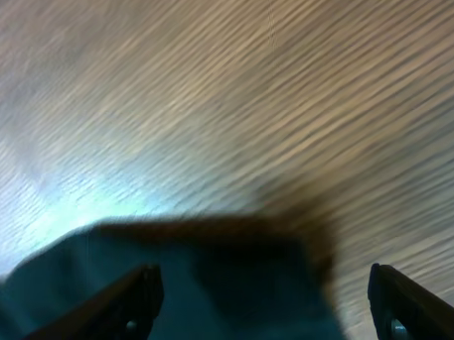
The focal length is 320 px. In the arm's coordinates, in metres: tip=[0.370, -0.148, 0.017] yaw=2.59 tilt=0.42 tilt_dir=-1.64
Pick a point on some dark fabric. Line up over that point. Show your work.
Dark fabric: at (242, 294)
Spot straight below the gripper: (280, 248)
Error right in the picture ≈ -0.014 m
Error up in the picture ≈ -0.021 m
Picture right, in the arm's axes = (cos(yaw), sin(yaw)) = (cos(2.59), sin(2.59)) = (-0.852, 0.524)
Picture up, in the arm's axes = (-sin(yaw), cos(yaw)) = (-0.524, -0.852)
Move = error right × picture right + error up × picture up = -0.014 × (-0.852, 0.524) + (-0.021) × (-0.524, -0.852) = (0.023, 0.011) m
Goal = tip + move = (0.370, -0.148) + (0.023, 0.011) = (0.393, -0.137) m
Length of the move = √(0.023² + 0.011²) = 0.025 m
Lined up before moving (within 0.02 m)? 0.025 ≥ 0.02, so no
